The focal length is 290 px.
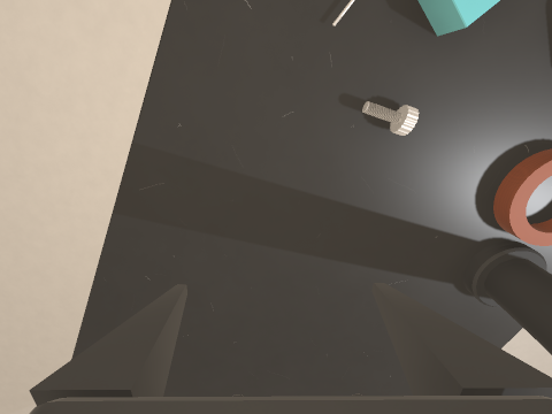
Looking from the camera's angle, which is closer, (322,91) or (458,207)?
(322,91)

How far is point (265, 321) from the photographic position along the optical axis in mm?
417

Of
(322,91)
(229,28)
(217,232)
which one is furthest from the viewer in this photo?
(217,232)

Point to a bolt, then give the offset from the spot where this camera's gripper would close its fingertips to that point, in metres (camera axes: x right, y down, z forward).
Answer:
(398, 119), offset (0.121, -0.133, 0.144)

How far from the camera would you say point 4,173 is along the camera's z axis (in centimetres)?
112.7

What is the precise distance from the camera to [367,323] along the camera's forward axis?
42.9cm

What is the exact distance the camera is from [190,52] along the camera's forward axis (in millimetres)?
285

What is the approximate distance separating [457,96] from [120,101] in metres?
1.114

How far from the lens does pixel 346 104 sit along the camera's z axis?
0.314 m

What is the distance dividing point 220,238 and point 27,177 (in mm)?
1252

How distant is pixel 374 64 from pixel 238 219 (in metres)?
0.221

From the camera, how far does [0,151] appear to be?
1.094m

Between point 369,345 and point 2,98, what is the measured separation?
144.4cm

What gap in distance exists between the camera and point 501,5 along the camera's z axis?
29.2cm

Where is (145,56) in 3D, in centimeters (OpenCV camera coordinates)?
(-47.2, -53.8, 101.5)

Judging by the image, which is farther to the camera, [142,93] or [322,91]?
[142,93]

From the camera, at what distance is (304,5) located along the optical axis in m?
0.278

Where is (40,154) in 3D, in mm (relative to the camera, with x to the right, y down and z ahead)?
(-954, -210, 1111)
